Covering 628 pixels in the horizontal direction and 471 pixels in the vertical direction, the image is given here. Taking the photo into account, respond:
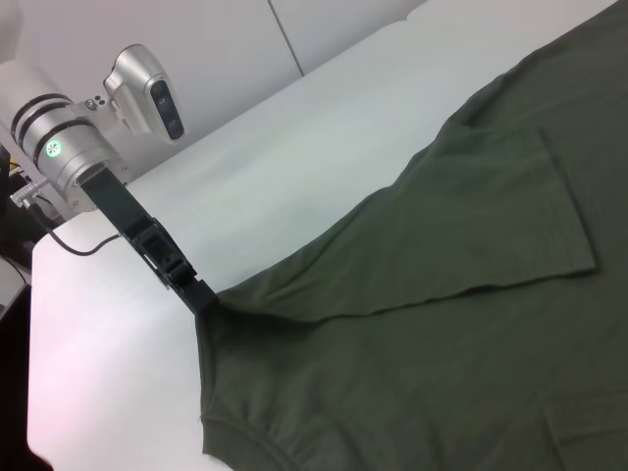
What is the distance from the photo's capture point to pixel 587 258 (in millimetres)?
374

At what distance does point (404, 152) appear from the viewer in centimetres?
57.5

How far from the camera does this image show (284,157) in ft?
2.248

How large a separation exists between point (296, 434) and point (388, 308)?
0.352ft

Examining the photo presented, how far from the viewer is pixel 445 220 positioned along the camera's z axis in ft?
1.516

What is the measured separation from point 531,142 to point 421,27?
0.377m

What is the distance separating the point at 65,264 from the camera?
71.3 cm

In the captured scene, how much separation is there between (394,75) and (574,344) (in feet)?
1.551

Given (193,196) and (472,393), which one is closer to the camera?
(472,393)

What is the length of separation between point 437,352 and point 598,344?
91mm

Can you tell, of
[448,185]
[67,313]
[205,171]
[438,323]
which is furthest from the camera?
[205,171]

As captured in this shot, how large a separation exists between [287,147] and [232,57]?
220 mm

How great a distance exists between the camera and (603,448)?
28.4 centimetres

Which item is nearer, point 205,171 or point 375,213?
point 375,213

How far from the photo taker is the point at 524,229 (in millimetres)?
418

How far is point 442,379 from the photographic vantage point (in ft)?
1.161

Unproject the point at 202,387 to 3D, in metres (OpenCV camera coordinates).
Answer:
(-0.085, 0.108, 0.433)

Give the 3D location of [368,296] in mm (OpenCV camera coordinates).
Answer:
(36, 43, 436)

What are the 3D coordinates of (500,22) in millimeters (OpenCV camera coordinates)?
(215, -256, 712)

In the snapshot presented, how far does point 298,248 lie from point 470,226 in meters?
0.156

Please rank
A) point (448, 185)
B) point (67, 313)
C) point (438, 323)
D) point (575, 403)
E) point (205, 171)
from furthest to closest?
1. point (205, 171)
2. point (67, 313)
3. point (448, 185)
4. point (438, 323)
5. point (575, 403)

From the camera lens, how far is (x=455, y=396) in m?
0.341

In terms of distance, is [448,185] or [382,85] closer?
[448,185]
